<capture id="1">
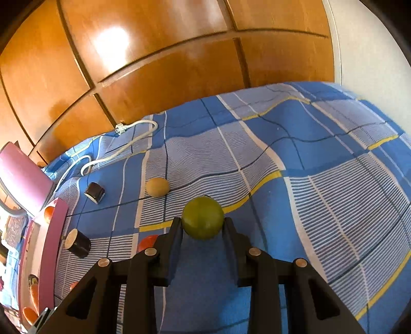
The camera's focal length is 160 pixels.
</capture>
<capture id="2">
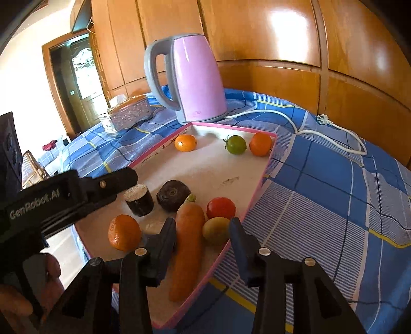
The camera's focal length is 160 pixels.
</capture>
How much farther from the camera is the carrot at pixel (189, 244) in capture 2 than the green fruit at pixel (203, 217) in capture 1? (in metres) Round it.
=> 0.02 metres
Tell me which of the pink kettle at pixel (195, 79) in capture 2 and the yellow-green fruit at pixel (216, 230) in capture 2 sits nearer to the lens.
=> the yellow-green fruit
